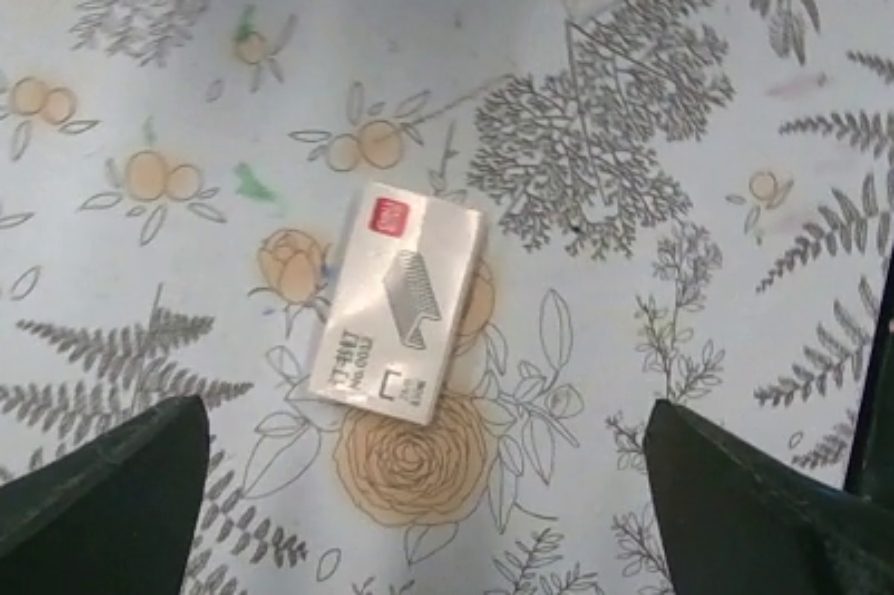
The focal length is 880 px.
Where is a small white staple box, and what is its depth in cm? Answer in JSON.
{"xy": [411, 244], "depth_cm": 21.1}
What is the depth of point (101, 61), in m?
0.225
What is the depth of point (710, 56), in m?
0.233
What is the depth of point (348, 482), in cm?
22.5
